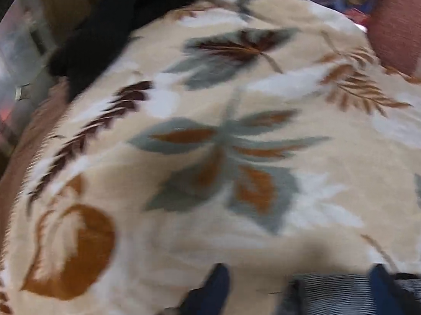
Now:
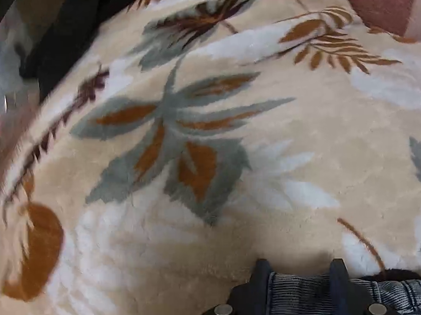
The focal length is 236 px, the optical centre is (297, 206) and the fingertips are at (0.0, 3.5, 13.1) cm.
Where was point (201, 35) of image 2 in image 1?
[245, 64]
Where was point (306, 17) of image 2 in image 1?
[338, 60]
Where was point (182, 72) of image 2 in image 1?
[240, 103]
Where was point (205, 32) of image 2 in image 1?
[248, 62]
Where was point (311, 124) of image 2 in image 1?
[343, 160]
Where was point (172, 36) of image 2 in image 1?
[217, 60]
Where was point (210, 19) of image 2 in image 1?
[252, 49]
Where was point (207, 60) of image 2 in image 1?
[261, 95]
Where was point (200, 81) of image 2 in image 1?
[256, 114]
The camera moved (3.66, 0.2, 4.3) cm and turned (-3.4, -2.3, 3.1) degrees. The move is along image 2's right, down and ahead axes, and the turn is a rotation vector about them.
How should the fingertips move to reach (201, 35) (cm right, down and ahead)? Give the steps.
In image 1: (245, 64)
Lens distortion: too large to triangulate
Estimated depth ≈ 16.6 cm
Right of the camera ≈ -9.2 cm
Down from the camera ≈ -16.4 cm
From the fingertips = (right, down, depth) − fingertips = (-9.2, -16.4, 16.6) − (0.0, 3.5, 13.1) = (-9.2, -19.9, 3.5) cm
Between the fingers? no
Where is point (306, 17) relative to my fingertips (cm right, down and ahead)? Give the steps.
In image 1: (338, 60)
Lens distortion: too large to triangulate
Estimated depth ≈ 17.6 cm
Right of the camera ≈ 0.9 cm
Down from the camera ≈ -18.8 cm
From the fingertips = (right, down, depth) − fingertips = (0.9, -18.8, 17.6) − (0.0, 3.5, 13.1) = (0.9, -22.3, 4.5) cm
Between the fingers? no
